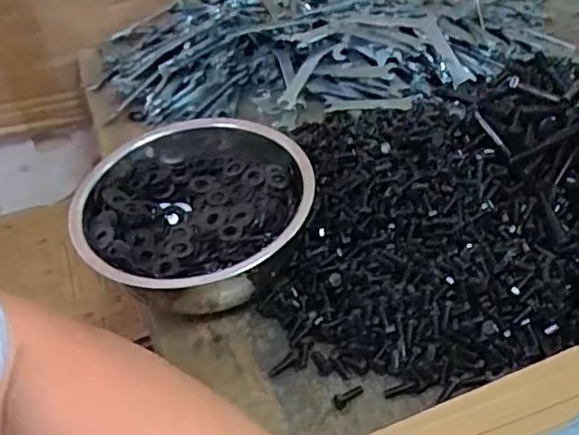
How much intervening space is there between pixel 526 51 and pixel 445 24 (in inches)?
4.00

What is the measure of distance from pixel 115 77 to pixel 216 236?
374mm

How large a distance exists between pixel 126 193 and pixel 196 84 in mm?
238

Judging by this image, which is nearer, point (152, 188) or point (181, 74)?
point (152, 188)

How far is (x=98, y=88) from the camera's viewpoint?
0.790 meters

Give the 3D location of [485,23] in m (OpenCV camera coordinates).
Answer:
(0.255, -0.253, 0.801)

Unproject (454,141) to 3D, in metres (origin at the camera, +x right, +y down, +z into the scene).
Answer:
(0.135, -0.062, 0.504)

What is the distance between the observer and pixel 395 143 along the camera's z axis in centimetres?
50.3

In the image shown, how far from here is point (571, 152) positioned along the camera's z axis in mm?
492

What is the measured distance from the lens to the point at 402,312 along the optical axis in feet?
1.407

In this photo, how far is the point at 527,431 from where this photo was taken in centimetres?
34.6

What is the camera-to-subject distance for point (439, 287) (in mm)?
433

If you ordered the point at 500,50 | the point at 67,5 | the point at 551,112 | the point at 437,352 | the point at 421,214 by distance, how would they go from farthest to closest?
the point at 67,5
the point at 500,50
the point at 551,112
the point at 421,214
the point at 437,352

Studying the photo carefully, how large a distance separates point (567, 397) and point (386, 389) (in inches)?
4.46

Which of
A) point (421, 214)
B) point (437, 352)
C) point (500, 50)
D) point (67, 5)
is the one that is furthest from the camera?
point (67, 5)

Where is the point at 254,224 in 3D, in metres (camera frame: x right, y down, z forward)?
(-0.025, 0.006, 0.469)

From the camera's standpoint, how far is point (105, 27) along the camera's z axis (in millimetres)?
816

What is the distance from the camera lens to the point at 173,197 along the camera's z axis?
511 mm

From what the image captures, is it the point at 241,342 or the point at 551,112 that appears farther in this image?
the point at 551,112

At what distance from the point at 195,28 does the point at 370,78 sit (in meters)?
0.205

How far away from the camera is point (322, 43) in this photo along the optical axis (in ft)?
2.468

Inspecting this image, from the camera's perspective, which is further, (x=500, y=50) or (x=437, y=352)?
(x=500, y=50)

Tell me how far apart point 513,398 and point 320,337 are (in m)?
0.138
